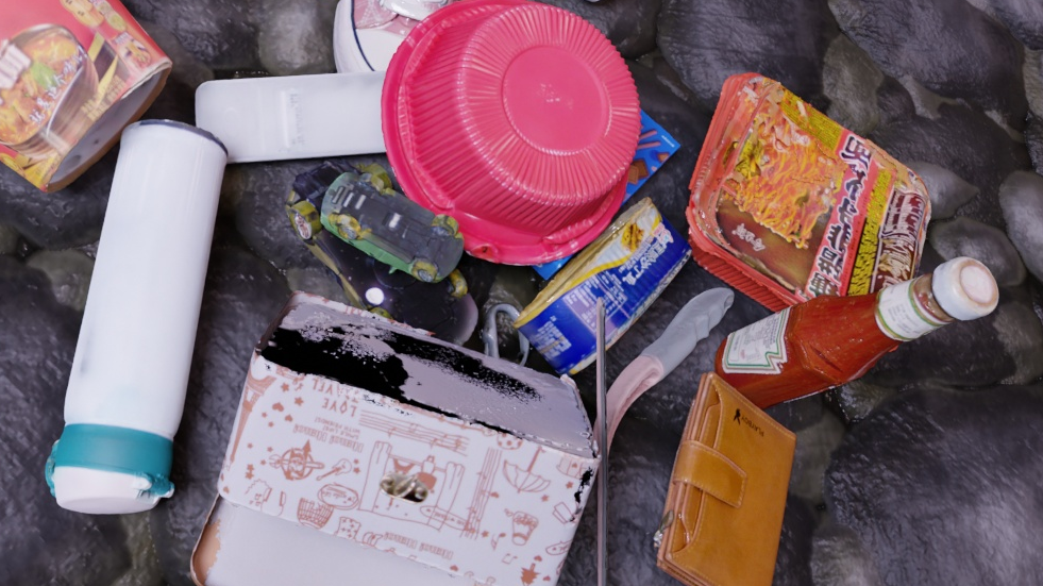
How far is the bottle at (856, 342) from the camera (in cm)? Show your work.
Endpoints: (716, 374), (996, 281)
Real size ~ 18.7 cm
Size in the image = sqrt((996 - 716)**2 + (374 - 281)**2) = 295 px
Focal length ~ 980 px
Distance from the camera = focal length * real size / size in the image = 980 * 18.7 / 295 = 62.1 cm
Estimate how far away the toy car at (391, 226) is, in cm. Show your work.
Endpoints: (326, 191), (458, 263)
Real size ~ 9.3 cm
Size in the image = sqrt((458 - 326)**2 + (263 - 191)**2) = 150 px
Distance from the camera = focal length * real size / size in the image = 980 * 9.3 / 150 = 60.8 cm
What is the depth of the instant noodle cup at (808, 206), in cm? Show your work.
Endpoints: (705, 136), (917, 271)
Real size ~ 18.7 cm
Size in the image = sqrt((917 - 705)**2 + (271 - 136)**2) = 251 px
Distance from the camera = focal length * real size / size in the image = 980 * 18.7 / 251 = 73.0 cm
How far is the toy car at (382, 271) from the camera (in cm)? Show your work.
Endpoints: (311, 168), (463, 344)
Real size ~ 15.1 cm
Size in the image = sqrt((463 - 311)**2 + (344 - 168)**2) = 233 px
Distance from the camera = focal length * real size / size in the image = 980 * 15.1 / 233 = 63.5 cm
